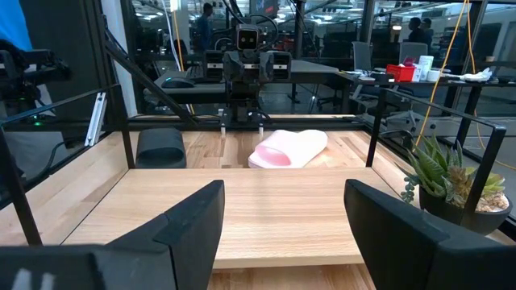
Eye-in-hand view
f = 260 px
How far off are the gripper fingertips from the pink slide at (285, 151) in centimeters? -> about 40.1 cm
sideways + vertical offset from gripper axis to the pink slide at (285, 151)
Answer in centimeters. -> right 3.2 cm; down 13.4 cm
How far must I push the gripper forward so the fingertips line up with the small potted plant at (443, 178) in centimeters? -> about 19.9 cm
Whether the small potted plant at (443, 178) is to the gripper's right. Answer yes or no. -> yes
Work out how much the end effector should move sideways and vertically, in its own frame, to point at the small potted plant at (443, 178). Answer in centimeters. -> right 21.9 cm; down 9.9 cm
